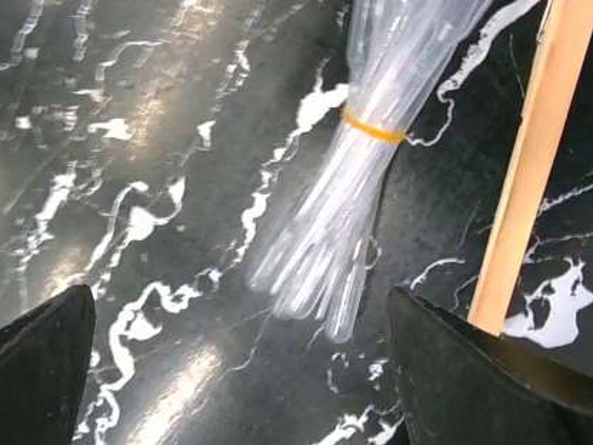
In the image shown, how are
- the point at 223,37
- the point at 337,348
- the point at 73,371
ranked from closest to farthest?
the point at 73,371
the point at 223,37
the point at 337,348

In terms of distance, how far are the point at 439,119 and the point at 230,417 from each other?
190 millimetres

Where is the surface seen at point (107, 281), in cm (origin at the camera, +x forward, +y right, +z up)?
(29.4, -10.2, -3.2)

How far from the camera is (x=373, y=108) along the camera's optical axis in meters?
0.203

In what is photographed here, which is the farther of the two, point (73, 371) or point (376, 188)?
point (376, 188)

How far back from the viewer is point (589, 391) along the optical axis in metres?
0.082

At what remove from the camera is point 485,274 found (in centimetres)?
22.6

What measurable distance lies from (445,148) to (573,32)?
2.30 inches

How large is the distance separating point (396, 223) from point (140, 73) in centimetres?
13.1

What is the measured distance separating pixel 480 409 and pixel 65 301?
89 mm

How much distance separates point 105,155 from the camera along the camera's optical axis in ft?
0.878

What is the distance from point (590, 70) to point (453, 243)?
0.259ft

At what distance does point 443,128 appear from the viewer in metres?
0.221

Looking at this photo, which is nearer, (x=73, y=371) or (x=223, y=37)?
(x=73, y=371)

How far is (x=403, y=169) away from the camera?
23.0cm

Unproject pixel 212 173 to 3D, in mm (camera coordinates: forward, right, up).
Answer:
(255, -39, 22)

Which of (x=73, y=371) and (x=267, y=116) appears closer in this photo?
(x=73, y=371)

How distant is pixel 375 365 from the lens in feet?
0.870

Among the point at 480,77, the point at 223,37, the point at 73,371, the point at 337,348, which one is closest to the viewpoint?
the point at 73,371

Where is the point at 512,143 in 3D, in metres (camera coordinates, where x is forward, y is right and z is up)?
(0.216, 0.080, 0.029)

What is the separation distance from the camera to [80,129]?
266 millimetres

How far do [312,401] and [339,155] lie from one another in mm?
134

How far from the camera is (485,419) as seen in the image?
0.295 feet
